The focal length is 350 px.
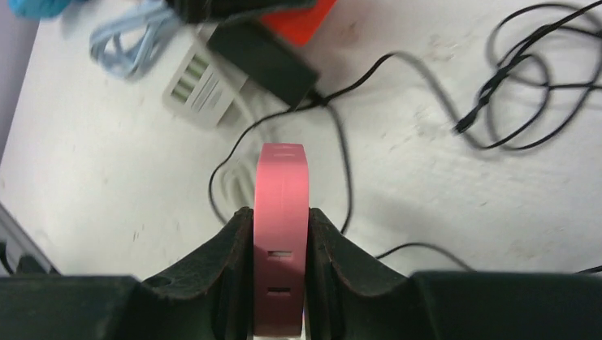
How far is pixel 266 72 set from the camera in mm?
223

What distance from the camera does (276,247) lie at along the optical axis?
106mm

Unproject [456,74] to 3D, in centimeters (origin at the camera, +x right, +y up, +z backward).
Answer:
(9.6, 5.9, -22.1)

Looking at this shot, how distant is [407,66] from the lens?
236 millimetres

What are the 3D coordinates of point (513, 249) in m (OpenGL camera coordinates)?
(0.116, -0.044, -0.197)

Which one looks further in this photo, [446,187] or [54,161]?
[54,161]

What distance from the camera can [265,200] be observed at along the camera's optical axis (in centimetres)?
10.4

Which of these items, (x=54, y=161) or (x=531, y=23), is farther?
(x=54, y=161)

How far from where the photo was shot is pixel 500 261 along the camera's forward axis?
19.9 centimetres

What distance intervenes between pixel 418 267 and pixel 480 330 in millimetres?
203

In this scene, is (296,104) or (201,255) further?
(296,104)

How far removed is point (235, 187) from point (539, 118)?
0.202 meters

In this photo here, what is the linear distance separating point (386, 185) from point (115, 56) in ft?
1.075

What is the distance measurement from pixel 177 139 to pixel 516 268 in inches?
11.42

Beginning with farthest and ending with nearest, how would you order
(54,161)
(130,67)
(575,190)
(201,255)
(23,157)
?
(23,157) → (54,161) → (130,67) → (575,190) → (201,255)

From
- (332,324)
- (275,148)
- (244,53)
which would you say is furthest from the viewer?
(244,53)

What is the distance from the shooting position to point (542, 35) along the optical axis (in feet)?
0.652

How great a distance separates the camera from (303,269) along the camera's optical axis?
10.8 centimetres

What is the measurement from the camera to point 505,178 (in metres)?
0.202

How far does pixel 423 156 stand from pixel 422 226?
44 millimetres

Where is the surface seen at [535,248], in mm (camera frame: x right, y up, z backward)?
(125, -42, -192)

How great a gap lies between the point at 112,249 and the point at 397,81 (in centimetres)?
33.7

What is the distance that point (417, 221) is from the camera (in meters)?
0.223
